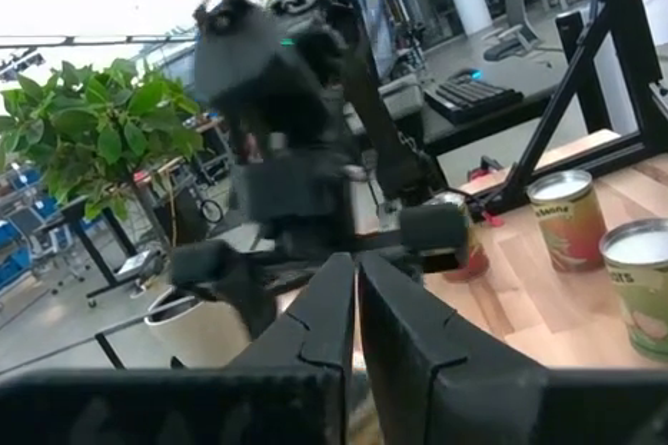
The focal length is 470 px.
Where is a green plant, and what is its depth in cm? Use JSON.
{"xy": [90, 125], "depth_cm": 49.4}
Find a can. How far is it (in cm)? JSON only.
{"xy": [650, 249], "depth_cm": 35.9}
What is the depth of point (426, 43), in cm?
518.8
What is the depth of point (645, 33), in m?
0.636
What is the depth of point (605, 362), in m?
0.400
